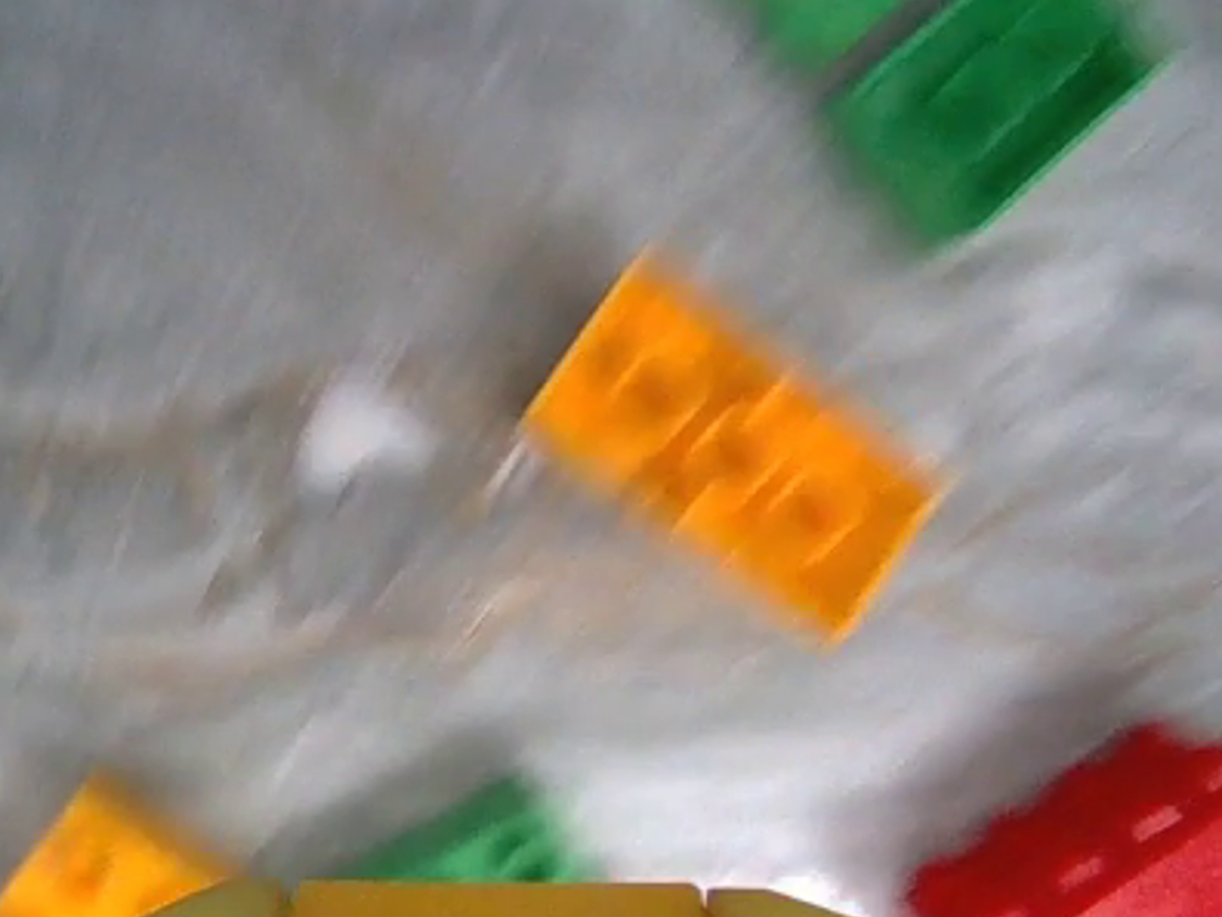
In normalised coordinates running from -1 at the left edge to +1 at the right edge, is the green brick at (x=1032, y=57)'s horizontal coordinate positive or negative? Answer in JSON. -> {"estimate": "positive"}
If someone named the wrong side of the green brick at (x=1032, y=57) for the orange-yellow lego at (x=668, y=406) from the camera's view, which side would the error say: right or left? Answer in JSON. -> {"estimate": "right"}
